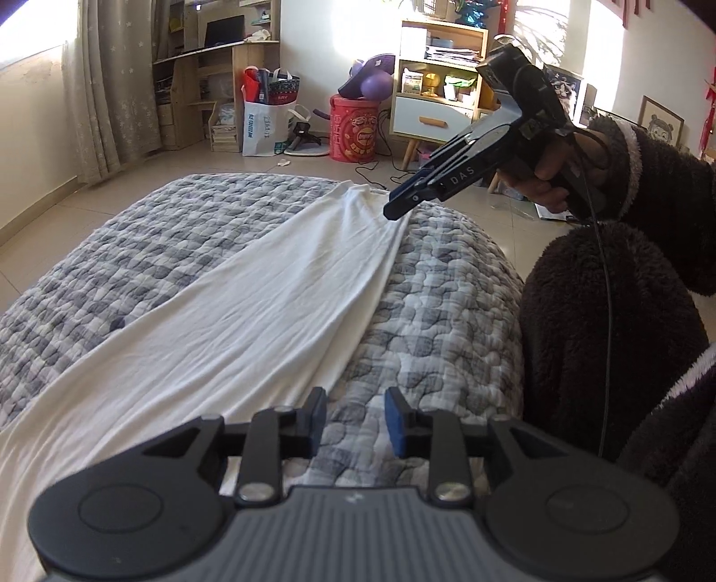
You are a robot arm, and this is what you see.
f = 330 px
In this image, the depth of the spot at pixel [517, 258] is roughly 1110 millimeters.
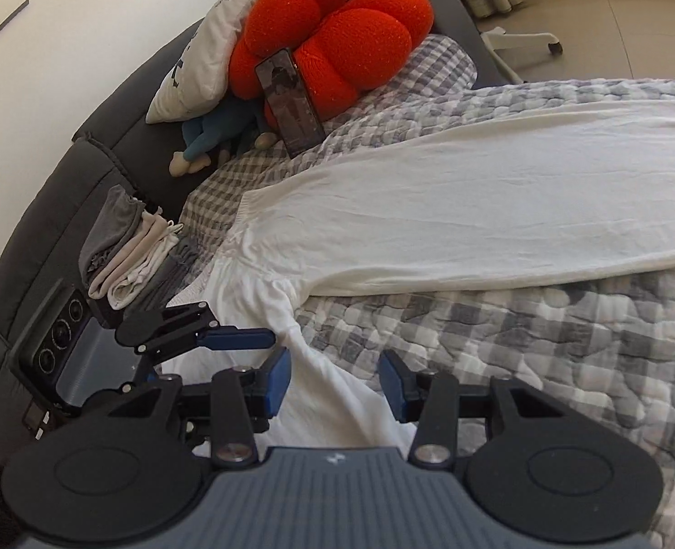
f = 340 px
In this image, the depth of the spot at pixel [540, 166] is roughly 183 millimeters.
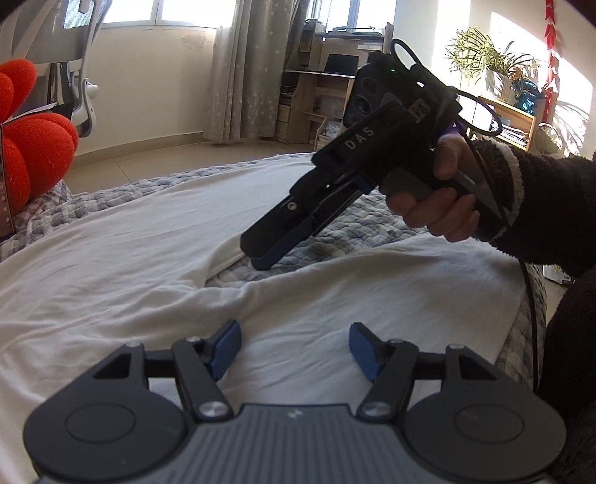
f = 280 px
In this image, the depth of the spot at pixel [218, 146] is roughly 2105 millimeters.
